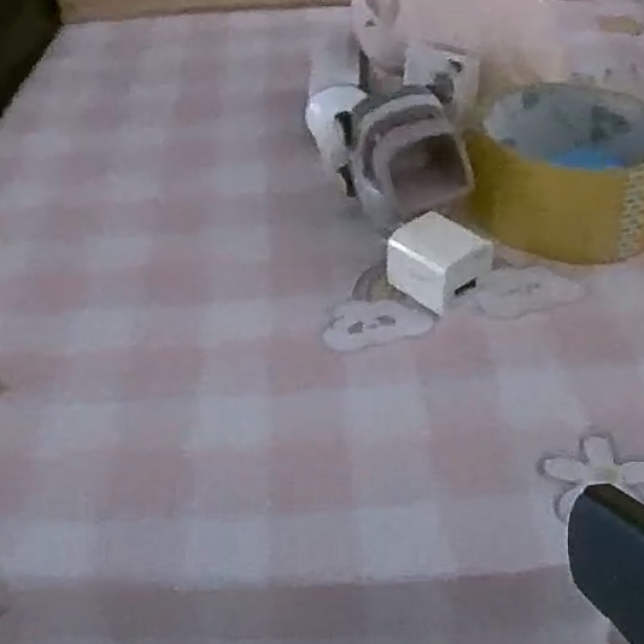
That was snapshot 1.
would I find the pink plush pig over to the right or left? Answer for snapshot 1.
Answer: Right.
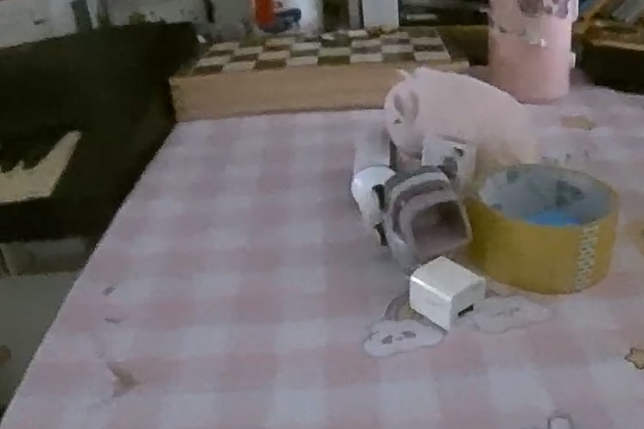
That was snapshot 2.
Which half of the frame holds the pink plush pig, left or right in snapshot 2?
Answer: Right.
